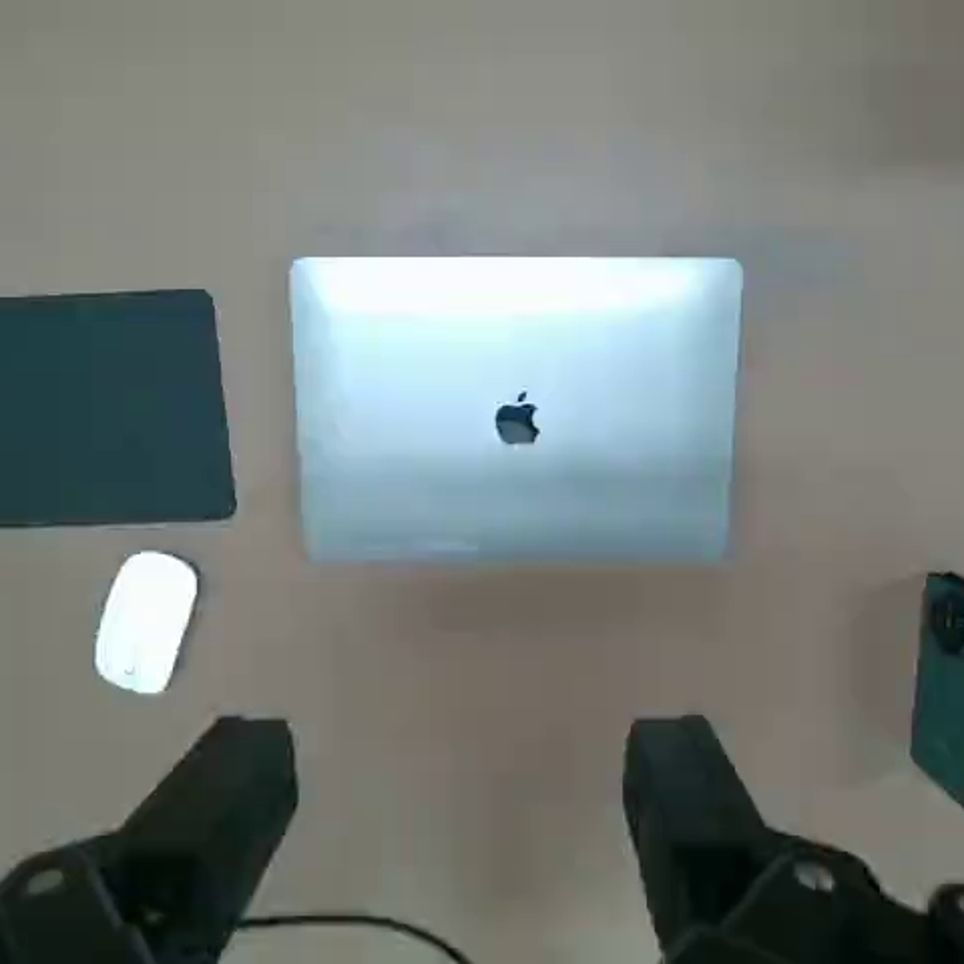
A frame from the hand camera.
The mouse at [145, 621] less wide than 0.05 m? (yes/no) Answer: no
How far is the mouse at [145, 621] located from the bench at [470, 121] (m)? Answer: 0.422 m
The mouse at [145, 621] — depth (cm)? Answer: 56.8 cm
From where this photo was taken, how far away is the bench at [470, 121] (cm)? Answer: 51.2 cm
